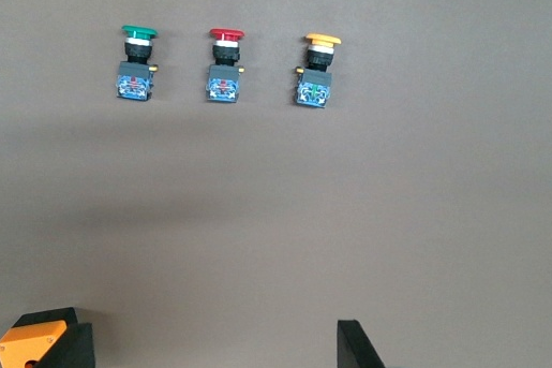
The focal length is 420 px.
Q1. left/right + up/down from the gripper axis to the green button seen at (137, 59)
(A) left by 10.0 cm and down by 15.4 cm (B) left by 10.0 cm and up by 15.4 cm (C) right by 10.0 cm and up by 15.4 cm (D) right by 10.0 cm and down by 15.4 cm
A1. B

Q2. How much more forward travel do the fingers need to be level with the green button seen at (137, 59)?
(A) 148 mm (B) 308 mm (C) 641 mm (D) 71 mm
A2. B

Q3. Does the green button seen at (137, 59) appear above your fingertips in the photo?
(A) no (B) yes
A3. B

